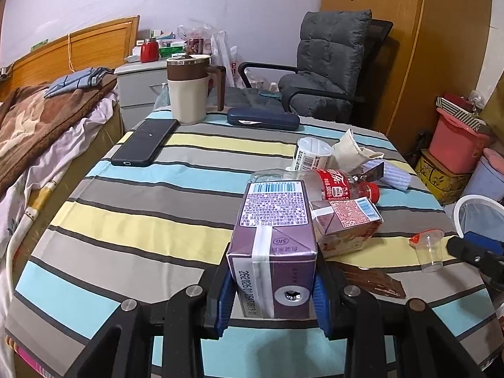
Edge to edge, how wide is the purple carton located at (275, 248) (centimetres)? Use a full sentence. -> Measured across, the purple carton located at (275, 248) comes to 3.7 cm.
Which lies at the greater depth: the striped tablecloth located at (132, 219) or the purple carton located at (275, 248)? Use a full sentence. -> Comparing the striped tablecloth located at (132, 219) with the purple carton located at (275, 248), the object at greater depth is the striped tablecloth.
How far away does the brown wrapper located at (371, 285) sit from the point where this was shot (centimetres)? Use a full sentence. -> The distance from the camera to the brown wrapper located at (371, 285) is 18.7 cm.
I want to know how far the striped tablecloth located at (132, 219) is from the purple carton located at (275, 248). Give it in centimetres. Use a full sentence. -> In the real scene, the striped tablecloth located at (132, 219) and the purple carton located at (275, 248) are separated by 20.2 cm, point to point.
